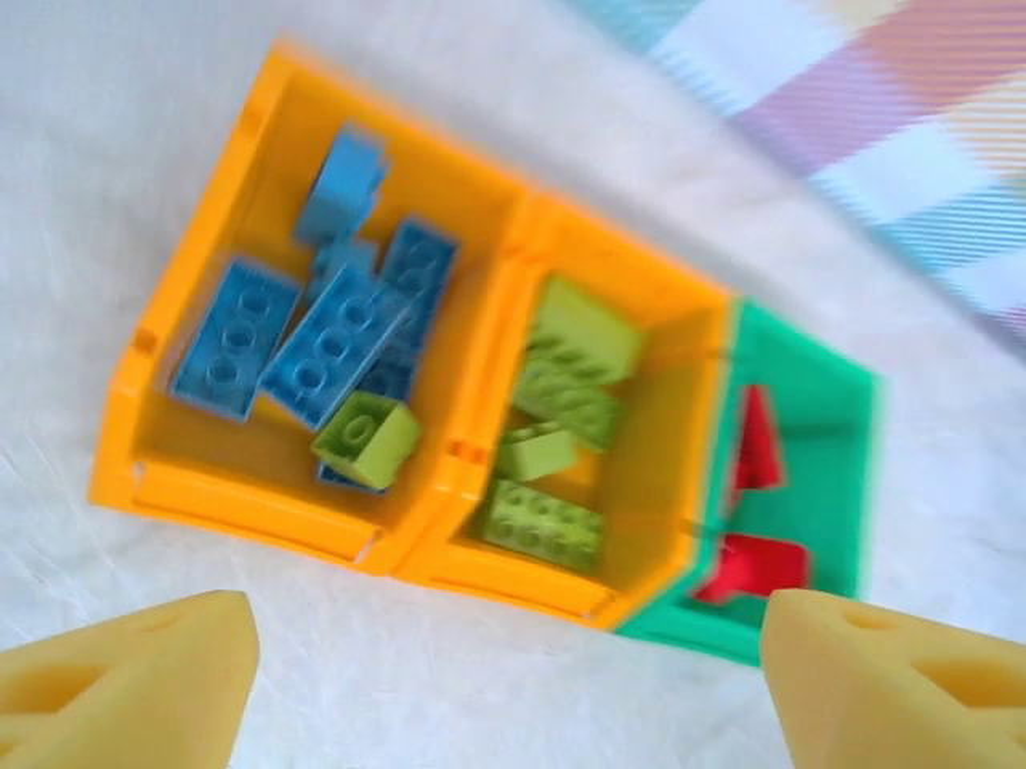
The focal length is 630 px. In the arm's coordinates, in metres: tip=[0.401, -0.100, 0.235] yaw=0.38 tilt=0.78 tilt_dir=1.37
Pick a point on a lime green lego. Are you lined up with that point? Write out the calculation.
Lime green lego: at (372, 433)
Where the gripper would land if lowered vertically: (287, 545)
Offset right in the picture ≈ 0.028 m
Offset up in the picture ≈ 0.045 m
Picture right, in the arm's axes = (cos(yaw), sin(yaw)) = (cos(0.38), sin(0.38)) = (0.929, 0.371)
Picture up, in the arm's axes = (-sin(yaw), cos(yaw)) = (-0.371, 0.929)
Move = offset right × picture right + offset up × picture up = 0.028 × (0.929, 0.371) + 0.045 × (-0.371, 0.929) = (0.009, 0.052) m
New position = tip + move = (0.401, -0.100) + (0.009, 0.052) = (0.410, -0.048) m
Length of the move = √(0.009² + 0.052²) = 0.053 m
Lined up (within 0.02 m)? 0.053 ≥ 0.02, so no
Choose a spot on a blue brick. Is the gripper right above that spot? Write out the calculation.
Blue brick: at (233, 345)
Where the gripper would land if lowered vertically: (287, 545)
Offset right in the picture ≈ -0.025 m
Offset up in the picture ≈ 0.083 m
Picture right, in the arm's axes = (cos(yaw), sin(yaw)) = (cos(0.38), sin(0.38)) = (0.929, 0.371)
Picture up, in the arm's axes = (-sin(yaw), cos(yaw)) = (-0.371, 0.929)
Move = offset right × picture right + offset up × picture up = -0.025 × (0.929, 0.371) + 0.083 × (-0.371, 0.929) = (-0.054, 0.068) m
New position = tip + move = (0.401, -0.100) + (-0.054, 0.068) = (0.347, -0.032) m
Length of the move = √((-0.054)² + 0.068²) = 0.087 m
Lined up (within 0.02 m)? 0.087 ≥ 0.02, so no
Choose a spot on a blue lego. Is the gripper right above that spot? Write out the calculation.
Blue lego: at (343, 196)
Where the gripper would land if lowered vertically: (287, 545)
Offset right in the picture ≈ 0.008 m
Offset up in the picture ≈ 0.137 m
Picture right, in the arm's axes = (cos(yaw), sin(yaw)) = (cos(0.38), sin(0.38)) = (0.929, 0.371)
Picture up, in the arm's axes = (-sin(yaw), cos(yaw)) = (-0.371, 0.929)
Move = offset right × picture right + offset up × picture up = 0.008 × (0.929, 0.371) + 0.137 × (-0.371, 0.929) = (-0.043, 0.130) m
New position = tip + move = (0.401, -0.100) + (-0.043, 0.130) = (0.358, 0.030) m
Length of the move = √((-0.043)² + 0.130²) = 0.137 m
Lined up (within 0.02 m)? 0.137 ≥ 0.02, so no
